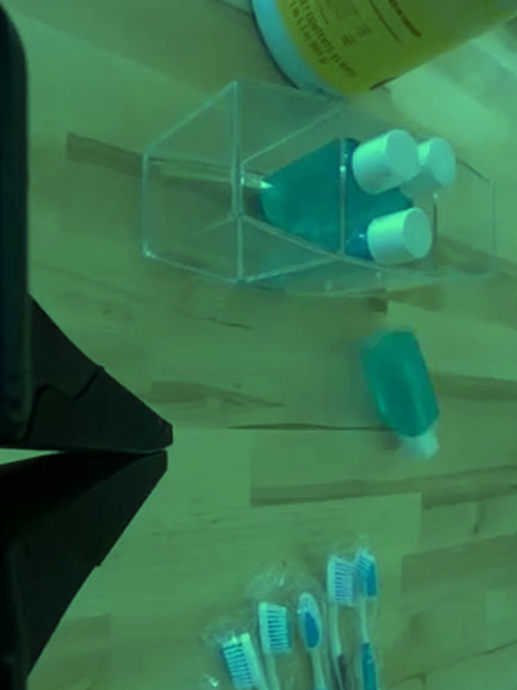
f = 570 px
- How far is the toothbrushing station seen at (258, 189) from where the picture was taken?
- 32.5cm
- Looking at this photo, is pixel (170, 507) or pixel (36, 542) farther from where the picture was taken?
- pixel (170, 507)
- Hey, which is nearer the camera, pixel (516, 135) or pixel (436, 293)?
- pixel (436, 293)
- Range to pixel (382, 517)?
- 37.8cm
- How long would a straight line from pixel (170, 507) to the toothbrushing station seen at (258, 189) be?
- 17.8cm
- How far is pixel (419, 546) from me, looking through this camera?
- 40.1cm
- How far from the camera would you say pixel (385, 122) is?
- 40.0cm
